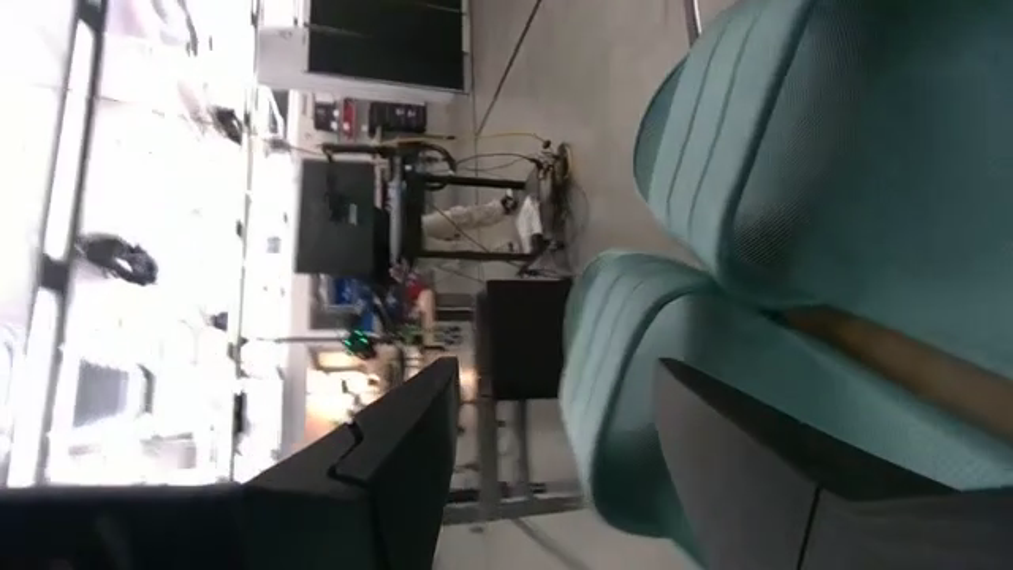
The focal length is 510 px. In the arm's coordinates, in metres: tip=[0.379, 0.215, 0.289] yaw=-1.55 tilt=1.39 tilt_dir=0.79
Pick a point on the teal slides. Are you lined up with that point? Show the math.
Teal slides: pixel (760, 143)
Spot straight below the gripper: (930, 403)
Error right in the image ≈ 0.007 m (as if seen from straight overhead; perspective puts the point's pixel left of the landing spot)
Error up in the image ≈ 0.071 m
Image right, in the arm's axes = (cos(yaw), sin(yaw)) = (cos(-1.55), sin(-1.55)) = (0.021, -1.000)
Image up, in the arm's axes = (-sin(yaw), cos(yaw)) = (1.000, 0.021)
Move = error right × image right + error up × image up = 0.007 × (0.021, -1.000) + 0.071 × (1.000, 0.021) = (0.071, -0.006) m
Goal = tip + move = (0.379, 0.215) + (0.071, -0.006) = (0.450, 0.209) m
Distance to move = √(0.071² + (-0.006)²) = 0.071 m
Lined up (within 0.02 m)? 0.071 ≥ 0.02, so no
